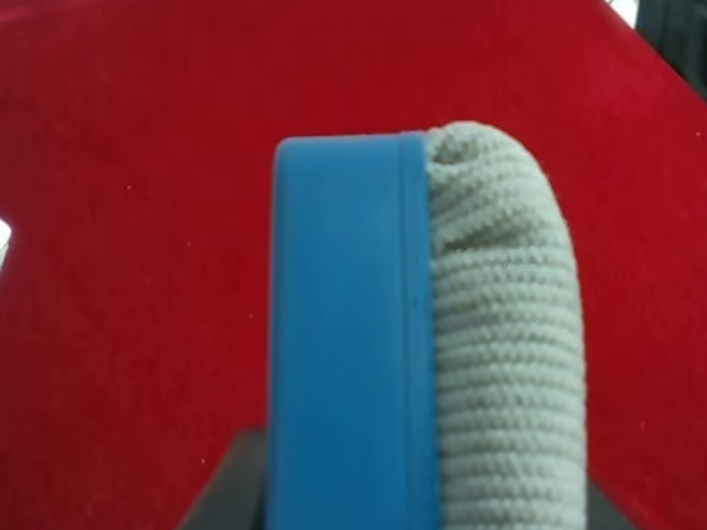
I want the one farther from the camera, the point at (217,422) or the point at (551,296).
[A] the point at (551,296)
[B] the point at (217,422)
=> B
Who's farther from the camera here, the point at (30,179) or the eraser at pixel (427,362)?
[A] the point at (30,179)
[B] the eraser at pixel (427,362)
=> A
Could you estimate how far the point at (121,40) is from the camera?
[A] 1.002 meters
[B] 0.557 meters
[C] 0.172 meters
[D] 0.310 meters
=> B
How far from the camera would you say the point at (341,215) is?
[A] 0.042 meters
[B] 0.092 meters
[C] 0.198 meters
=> B
